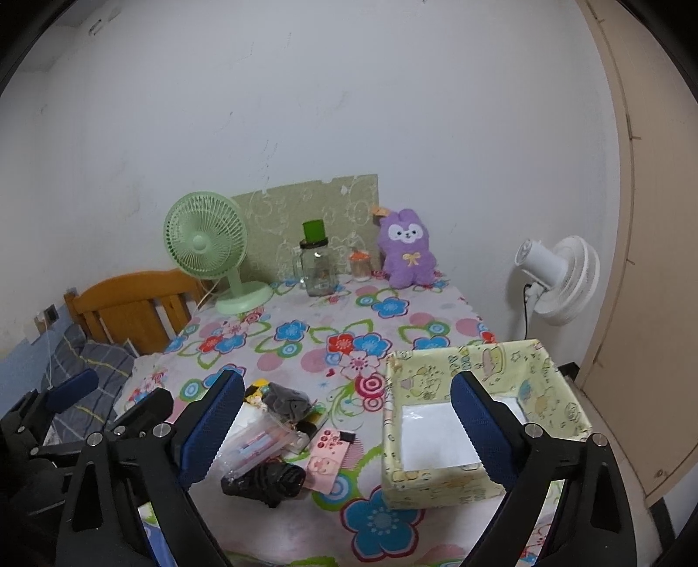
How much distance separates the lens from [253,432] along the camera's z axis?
268 millimetres

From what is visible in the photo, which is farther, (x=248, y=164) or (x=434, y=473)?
(x=248, y=164)

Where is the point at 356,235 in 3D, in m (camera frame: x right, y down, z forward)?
(0.028, -0.182, 0.755)

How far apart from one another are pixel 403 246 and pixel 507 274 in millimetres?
439

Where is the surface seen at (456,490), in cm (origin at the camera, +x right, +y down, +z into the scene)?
(9.1, 15.9, 16.8)

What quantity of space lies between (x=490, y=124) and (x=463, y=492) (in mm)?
866

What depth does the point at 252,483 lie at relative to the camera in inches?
8.70

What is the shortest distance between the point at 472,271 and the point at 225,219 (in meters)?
0.726

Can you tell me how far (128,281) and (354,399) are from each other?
93.2cm

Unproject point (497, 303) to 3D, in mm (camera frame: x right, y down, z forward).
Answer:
(536, 17, 850)

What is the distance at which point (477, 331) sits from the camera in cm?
46.0

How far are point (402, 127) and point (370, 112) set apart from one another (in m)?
0.098

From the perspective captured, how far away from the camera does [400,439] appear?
27.4 cm

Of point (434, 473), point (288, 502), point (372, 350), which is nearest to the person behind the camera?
point (434, 473)

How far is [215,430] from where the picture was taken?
0.077 m

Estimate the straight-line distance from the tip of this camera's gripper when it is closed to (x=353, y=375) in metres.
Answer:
0.291

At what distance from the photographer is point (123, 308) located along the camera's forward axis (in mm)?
803

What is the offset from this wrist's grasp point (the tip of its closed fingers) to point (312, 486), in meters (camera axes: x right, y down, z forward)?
(-0.039, 0.168, 0.111)

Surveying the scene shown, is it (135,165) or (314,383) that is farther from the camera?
(135,165)

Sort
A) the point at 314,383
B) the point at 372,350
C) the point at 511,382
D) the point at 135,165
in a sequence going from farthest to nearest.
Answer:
the point at 135,165 > the point at 372,350 > the point at 314,383 > the point at 511,382

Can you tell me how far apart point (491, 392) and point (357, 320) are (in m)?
0.316

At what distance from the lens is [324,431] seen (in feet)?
1.020

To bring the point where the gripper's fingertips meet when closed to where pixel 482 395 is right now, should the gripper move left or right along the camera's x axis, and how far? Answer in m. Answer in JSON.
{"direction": "right", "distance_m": 0.050}

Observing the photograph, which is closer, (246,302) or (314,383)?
(314,383)

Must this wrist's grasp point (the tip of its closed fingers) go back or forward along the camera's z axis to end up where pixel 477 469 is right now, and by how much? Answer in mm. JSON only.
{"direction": "forward", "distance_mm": 23}

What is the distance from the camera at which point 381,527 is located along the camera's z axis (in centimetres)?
19.3

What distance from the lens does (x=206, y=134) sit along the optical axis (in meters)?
0.597
